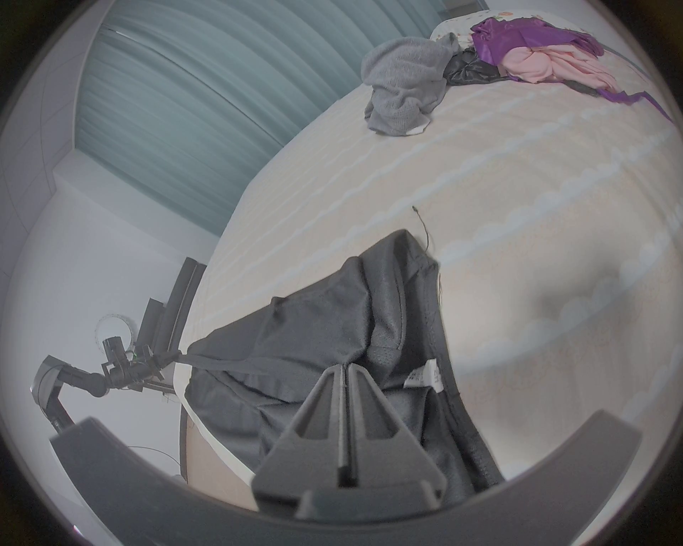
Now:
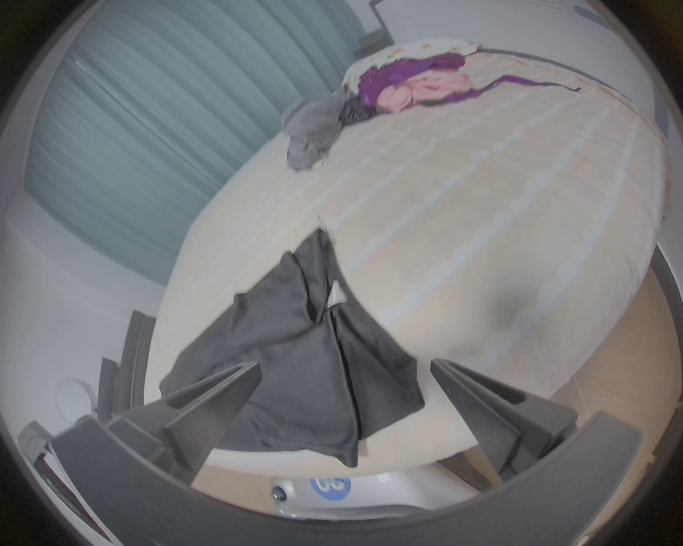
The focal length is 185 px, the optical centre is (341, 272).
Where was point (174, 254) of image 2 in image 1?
[232, 209]
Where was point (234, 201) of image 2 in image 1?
[294, 165]
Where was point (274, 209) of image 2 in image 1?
[344, 188]
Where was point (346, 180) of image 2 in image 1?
[475, 167]
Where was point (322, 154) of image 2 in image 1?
[424, 116]
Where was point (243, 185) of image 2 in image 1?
[307, 147]
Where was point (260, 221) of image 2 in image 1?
[322, 202]
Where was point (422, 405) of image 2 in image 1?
out of view
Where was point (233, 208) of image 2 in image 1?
[292, 174]
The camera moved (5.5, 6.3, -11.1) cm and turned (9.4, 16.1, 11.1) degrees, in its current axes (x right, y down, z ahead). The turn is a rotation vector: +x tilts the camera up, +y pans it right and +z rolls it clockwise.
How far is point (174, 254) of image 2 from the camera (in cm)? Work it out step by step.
Same point in image 1: (232, 209)
Lens distortion: too large to triangulate
Depth ≈ 161.9 cm
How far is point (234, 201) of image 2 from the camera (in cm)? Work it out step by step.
Same point in image 1: (294, 165)
Lens distortion: too large to triangulate
Depth ≈ 63.9 cm
